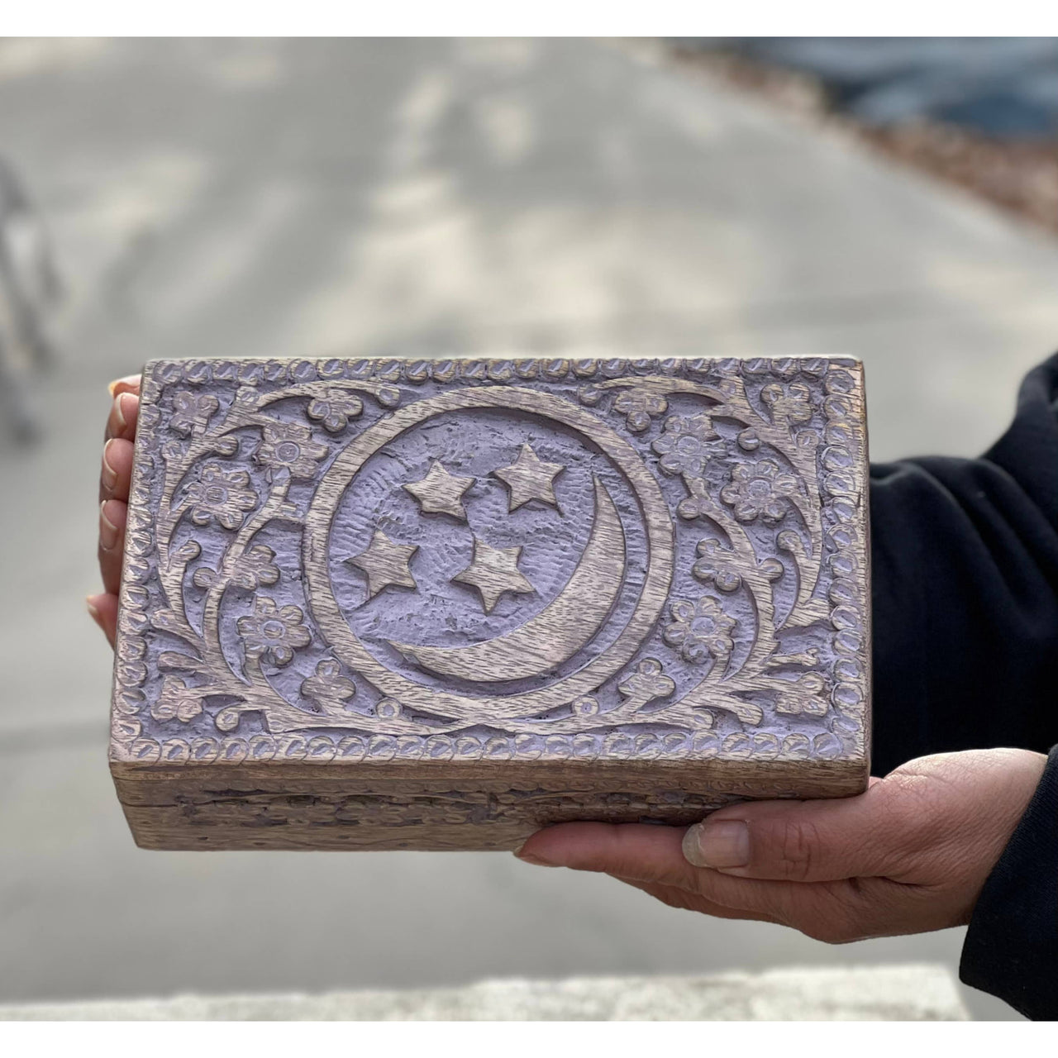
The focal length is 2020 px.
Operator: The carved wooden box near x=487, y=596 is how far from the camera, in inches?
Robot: I'd estimate 26.4 inches.
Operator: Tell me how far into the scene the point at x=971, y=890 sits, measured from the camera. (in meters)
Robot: Depth: 0.677 meters.
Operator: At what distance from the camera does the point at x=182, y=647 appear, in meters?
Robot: 0.668 meters from the camera.
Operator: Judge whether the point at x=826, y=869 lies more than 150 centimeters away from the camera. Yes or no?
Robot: no
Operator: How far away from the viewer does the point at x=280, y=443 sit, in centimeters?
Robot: It's 69.7 centimeters away.
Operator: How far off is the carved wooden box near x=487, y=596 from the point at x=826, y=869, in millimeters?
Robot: roughly 144 millimeters
